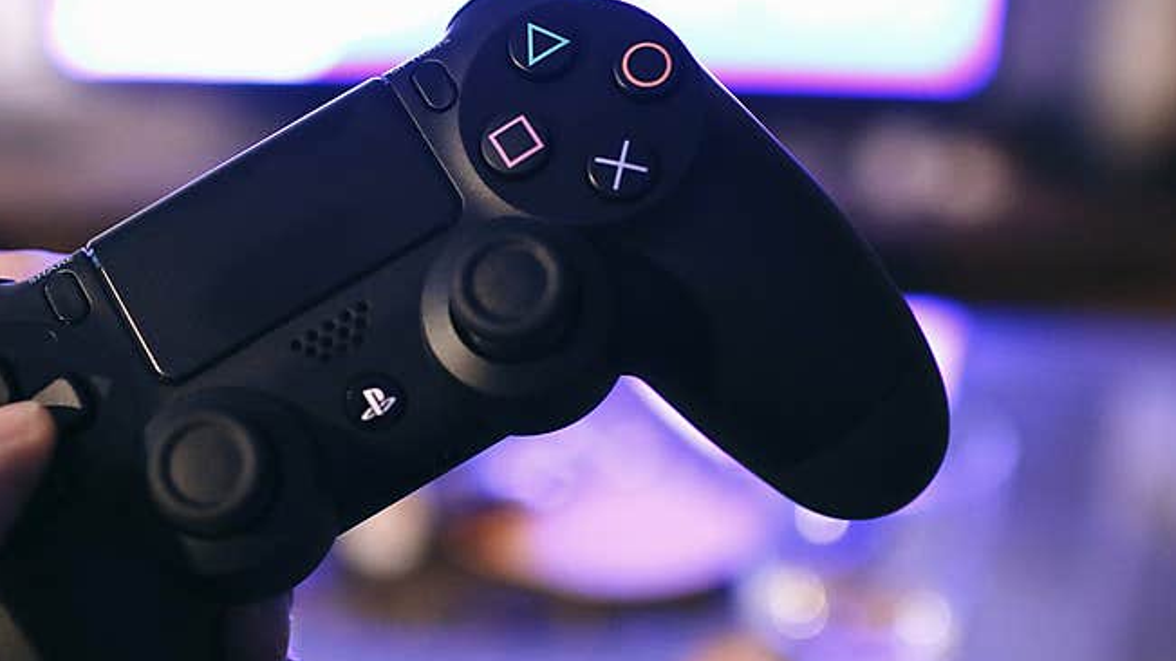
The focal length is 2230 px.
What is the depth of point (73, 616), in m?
0.365
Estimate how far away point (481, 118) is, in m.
0.378
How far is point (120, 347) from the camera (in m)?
0.372
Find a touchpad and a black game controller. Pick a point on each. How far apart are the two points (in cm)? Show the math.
Touchpad: pixel (275, 228), depth ≈ 37.2 cm
Black game controller: pixel (401, 362), depth ≈ 37.5 cm
Difference across the image ≈ 3.1 cm
Depth difference = 37.5 − 37.2 = 0.3 cm
Distance = √(difference across the image² + depth difference²) = √(3.1² + 0.3²) = 3.1 cm
